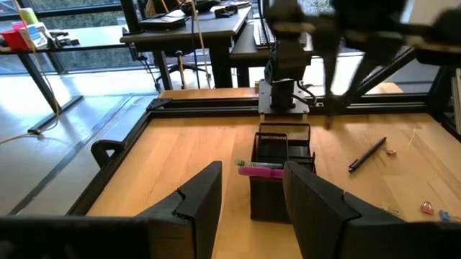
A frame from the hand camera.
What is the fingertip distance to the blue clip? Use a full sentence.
Distance from the claw tips to the blue clip is estimated at 40.2cm.
